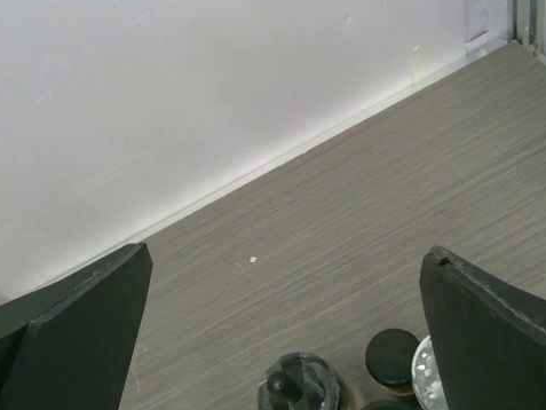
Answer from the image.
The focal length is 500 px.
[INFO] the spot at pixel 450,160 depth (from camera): 20.7 in
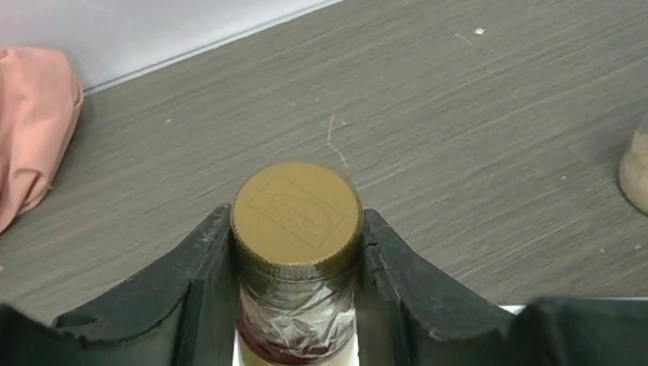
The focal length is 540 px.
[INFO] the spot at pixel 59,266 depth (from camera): 15.6 in
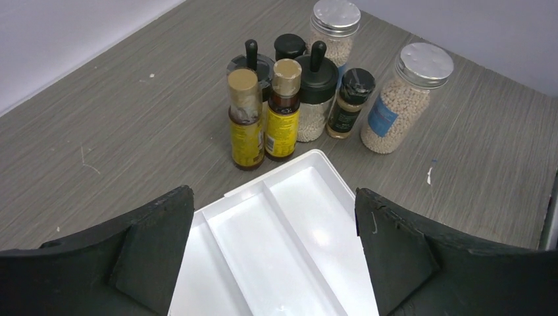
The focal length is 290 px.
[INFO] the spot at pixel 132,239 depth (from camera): 3.4 in
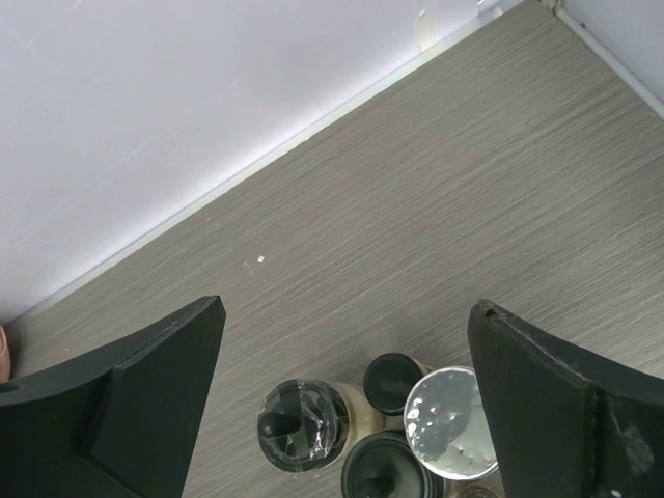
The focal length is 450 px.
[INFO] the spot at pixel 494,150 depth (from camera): 16.9 in
